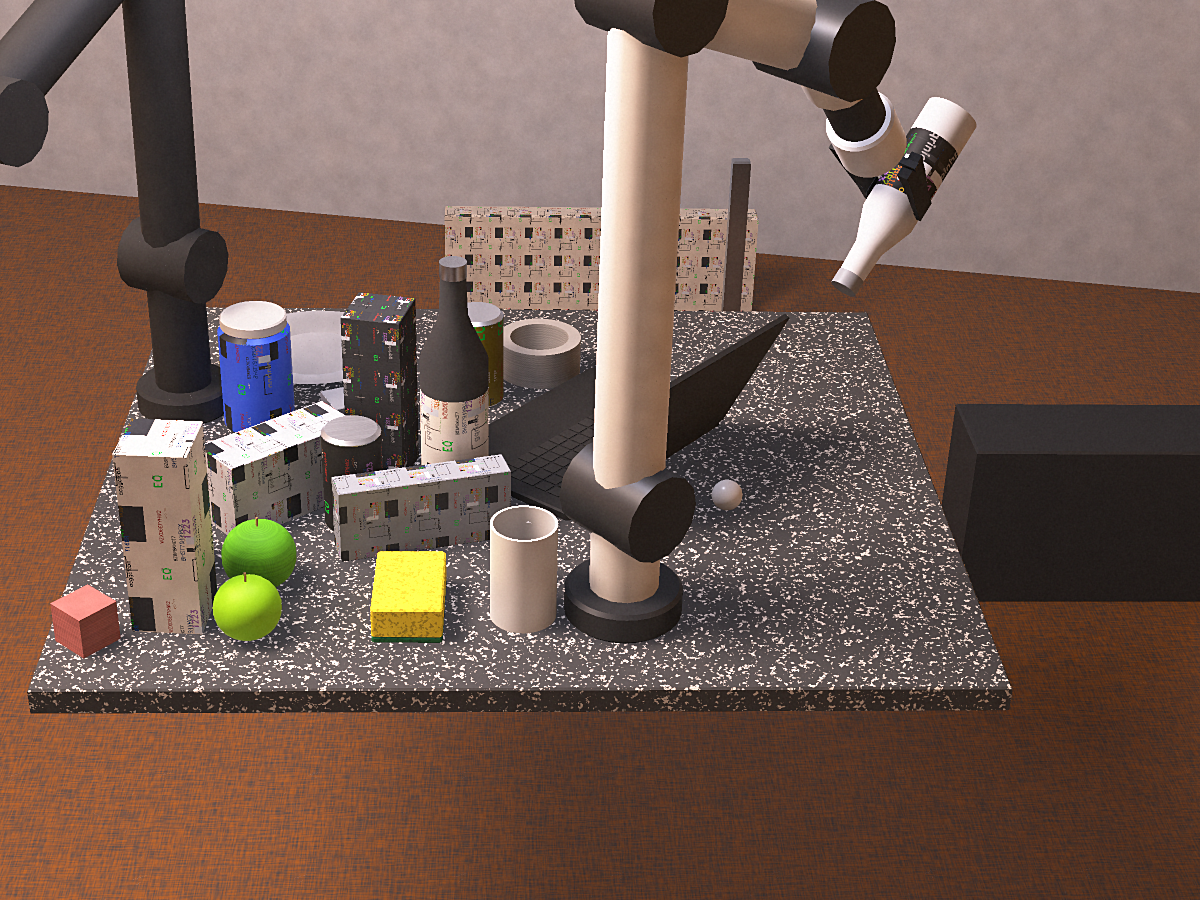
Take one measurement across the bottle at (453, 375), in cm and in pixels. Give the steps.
Real span: about 23.2 cm
Edge pixels: (453, 256), (453, 460)
Span in pixels = 460 - 256 = 204 px
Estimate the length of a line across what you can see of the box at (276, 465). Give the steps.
Real span: about 11.3 cm
Edge pixels: (261, 423), (295, 518)
Span in pixels = sqrt((295 - 261)^2 + (518 - 423)^2) = 101 px
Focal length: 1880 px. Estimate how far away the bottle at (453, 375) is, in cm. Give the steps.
Distance from the camera = focal length * real span / span in pixels = 1880 * 23.2 / 204 = 213.8 cm
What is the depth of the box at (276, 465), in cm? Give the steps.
Distance from the camera = focal length * real span / span in pixels = 1880 * 11.3 / 101 = 210.3 cm
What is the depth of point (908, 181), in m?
1.92
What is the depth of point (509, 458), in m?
2.23
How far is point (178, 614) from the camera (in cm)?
191.0
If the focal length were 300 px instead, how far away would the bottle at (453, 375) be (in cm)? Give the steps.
Distance from the camera = focal length * real span / span in pixels = 300 * 23.2 / 204 = 34.1 cm
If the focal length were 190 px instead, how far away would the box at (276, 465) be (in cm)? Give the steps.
Distance from the camera = focal length * real span / span in pixels = 190 * 11.3 / 101 = 21.3 cm
